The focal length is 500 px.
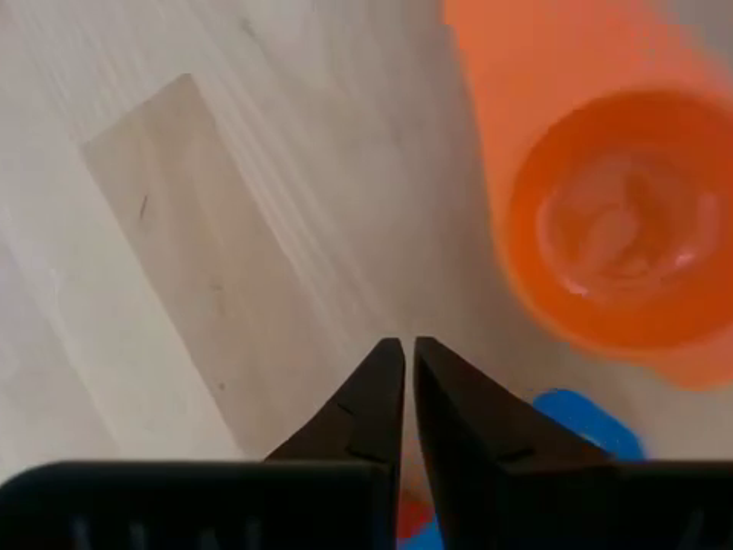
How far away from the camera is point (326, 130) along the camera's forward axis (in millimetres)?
143

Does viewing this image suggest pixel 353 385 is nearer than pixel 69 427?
Yes

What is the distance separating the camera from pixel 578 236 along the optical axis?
0.411 ft

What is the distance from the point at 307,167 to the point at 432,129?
0.04 meters

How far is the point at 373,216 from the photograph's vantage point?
144 millimetres

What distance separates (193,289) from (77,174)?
0.06 m

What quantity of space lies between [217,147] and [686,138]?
0.12m

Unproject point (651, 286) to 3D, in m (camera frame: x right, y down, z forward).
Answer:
(0.066, 0.003, 0.114)

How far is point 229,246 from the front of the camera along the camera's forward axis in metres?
0.15

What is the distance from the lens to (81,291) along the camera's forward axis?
0.557ft

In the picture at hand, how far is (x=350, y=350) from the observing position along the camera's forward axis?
15.1cm

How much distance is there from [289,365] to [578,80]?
11.1 cm

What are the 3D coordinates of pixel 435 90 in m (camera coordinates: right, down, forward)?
(0.019, -0.050, 0.135)

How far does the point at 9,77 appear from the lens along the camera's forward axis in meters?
0.16

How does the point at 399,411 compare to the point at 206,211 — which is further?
the point at 206,211

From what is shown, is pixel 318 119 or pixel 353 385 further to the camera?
pixel 318 119

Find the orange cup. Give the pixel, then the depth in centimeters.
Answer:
(645,229), 12.2 centimeters

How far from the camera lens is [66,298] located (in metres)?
0.17
